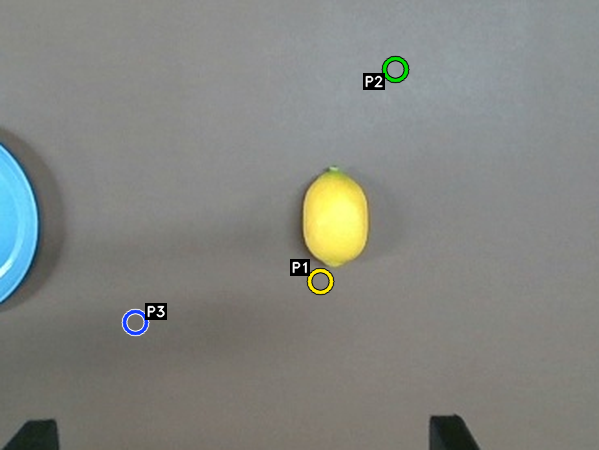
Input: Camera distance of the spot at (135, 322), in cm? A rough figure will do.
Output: The camera is 64 centimetres from the spot at (135, 322).
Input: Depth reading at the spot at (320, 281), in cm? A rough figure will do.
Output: The depth is 63 centimetres.
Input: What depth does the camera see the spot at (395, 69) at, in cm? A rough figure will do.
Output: That's 60 centimetres.
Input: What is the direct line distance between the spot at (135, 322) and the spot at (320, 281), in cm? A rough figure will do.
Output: roughly 19 centimetres
